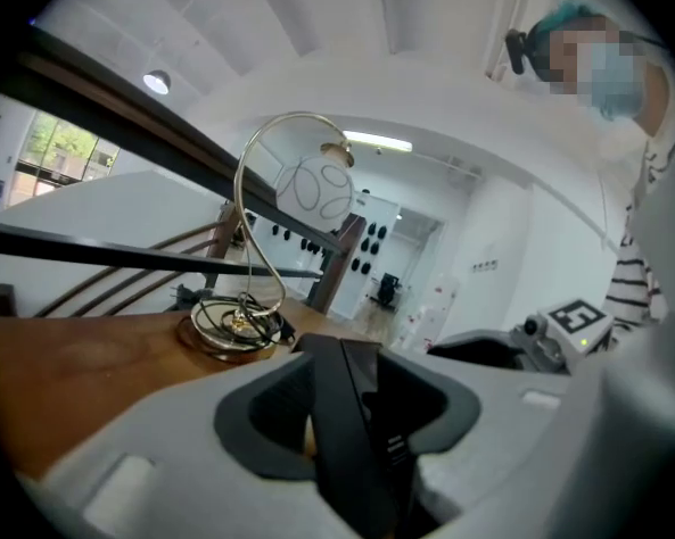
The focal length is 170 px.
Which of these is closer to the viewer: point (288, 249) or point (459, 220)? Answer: Point (459, 220) is in front.
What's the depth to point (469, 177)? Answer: That's 8.8 feet.
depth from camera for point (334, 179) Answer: Maybe 0.8 feet.
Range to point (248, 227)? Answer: About 0.8 feet.
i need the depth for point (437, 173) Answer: That's 9.5 feet.
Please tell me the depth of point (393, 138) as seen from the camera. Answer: Its depth is about 4.5 feet.
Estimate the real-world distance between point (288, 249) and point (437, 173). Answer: Roughly 11.5 feet in a straight line.
